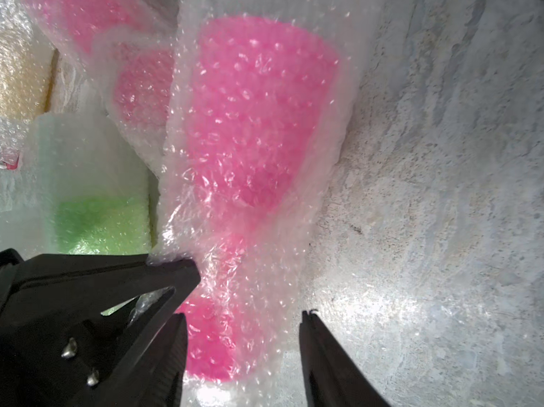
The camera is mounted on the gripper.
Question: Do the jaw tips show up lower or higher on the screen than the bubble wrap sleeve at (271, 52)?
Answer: The jaw tips are lower in the photo.

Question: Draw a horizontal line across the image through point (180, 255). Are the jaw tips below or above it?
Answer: The jaw tips appear below point (180, 255) in the image.

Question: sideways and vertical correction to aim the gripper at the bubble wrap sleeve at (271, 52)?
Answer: Approximately 13 mm right and 91 mm up.

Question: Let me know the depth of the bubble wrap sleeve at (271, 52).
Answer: Estimated at 97 mm.

